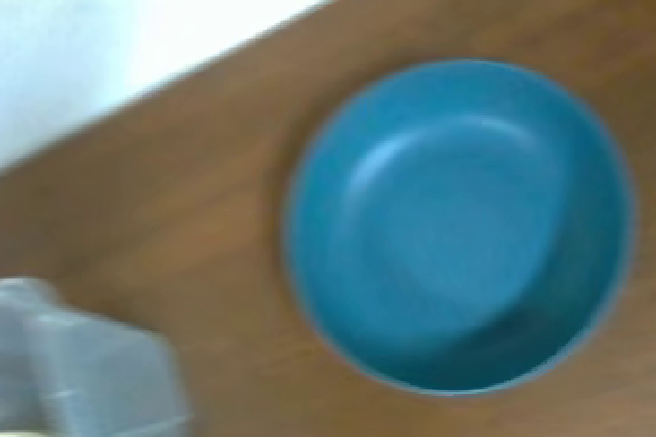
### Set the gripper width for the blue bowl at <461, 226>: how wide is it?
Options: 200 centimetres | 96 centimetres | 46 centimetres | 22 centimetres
22 centimetres

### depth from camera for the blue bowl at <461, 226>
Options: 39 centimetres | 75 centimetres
39 centimetres

